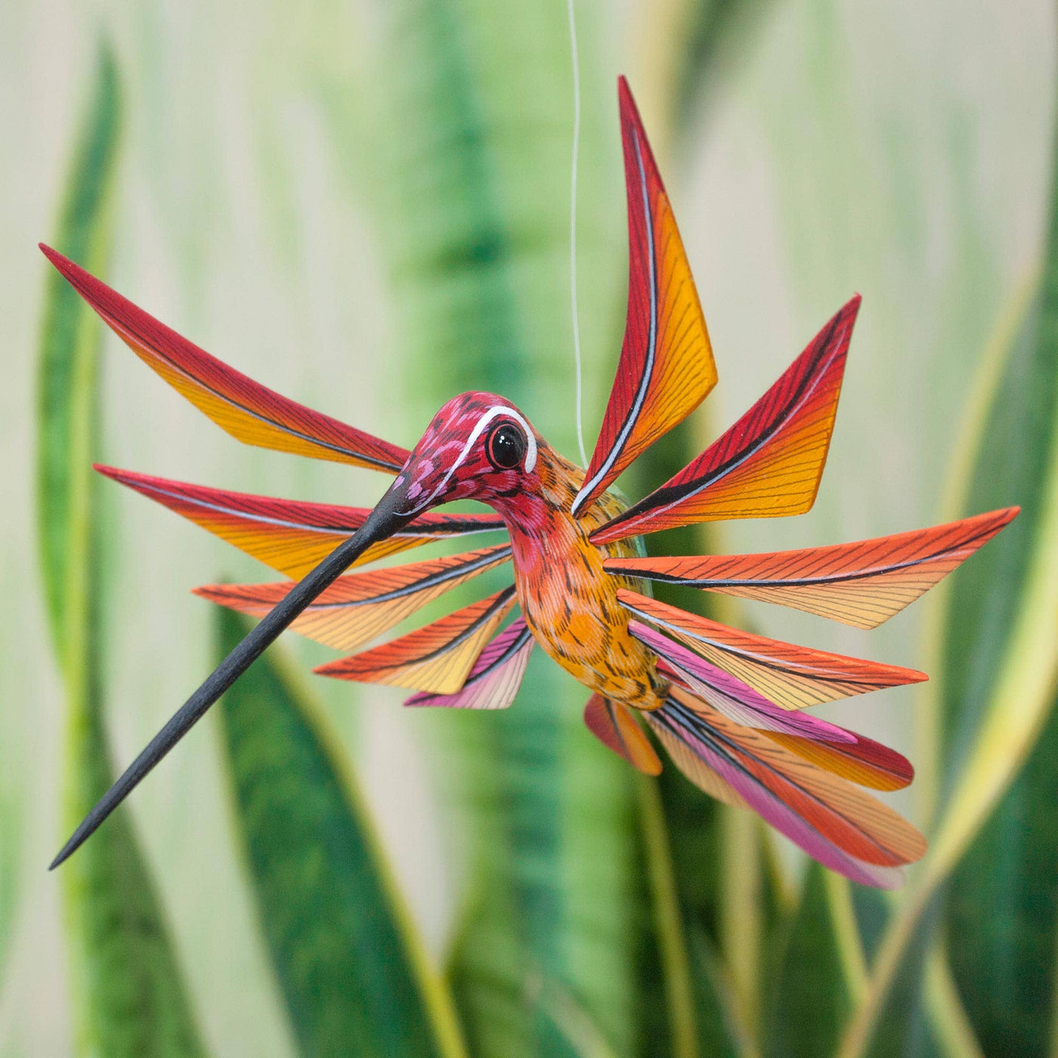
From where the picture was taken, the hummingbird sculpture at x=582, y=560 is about 0.256 meters away.
